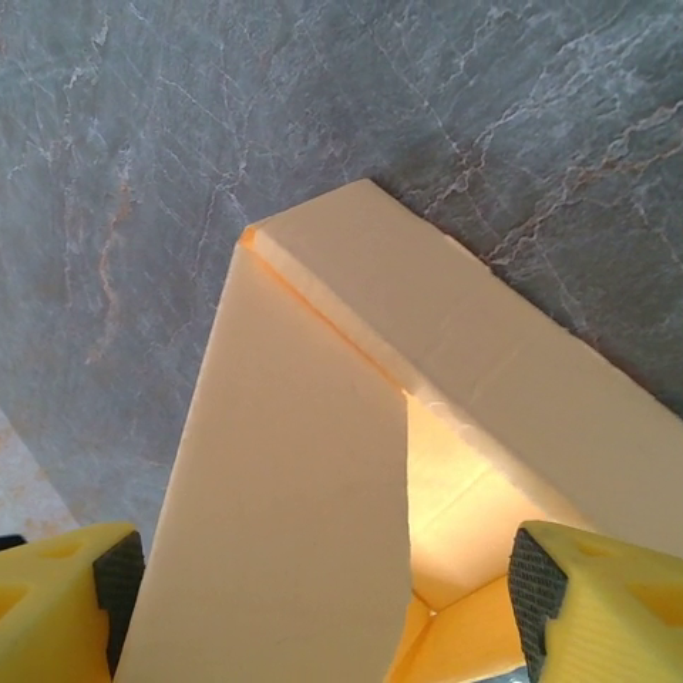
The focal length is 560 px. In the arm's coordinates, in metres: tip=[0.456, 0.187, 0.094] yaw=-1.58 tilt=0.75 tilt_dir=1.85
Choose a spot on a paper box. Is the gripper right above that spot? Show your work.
Paper box: at (392, 411)
Where the gripper would land: (521, 345)
Gap right in the image ~ -0.005 m
Gap up in the image ~ 0.010 m (measured parallel to the ground, though from here the point appears below the landing spot)
Image right, in the arm's axes = (cos(yaw), sin(yaw)) = (cos(-1.58), sin(-1.58)) = (-0.009, -1.000)
Image up, in the arm's axes = (-sin(yaw), cos(yaw)) = (1.000, -0.009)
Move = gap right * image right + gap up * image up = -0.005 * (-0.009, -1.000) + 0.010 * (1.000, -0.009) = (0.010, 0.005) m
Target = tip + move = (0.456, 0.187) + (0.010, 0.005) = (0.466, 0.192) m
Length of the move = sqrt(0.010**2 + 0.005**2) = 0.011 m
Lined up (within 0.02 m)? 0.011 < 0.02, so yes
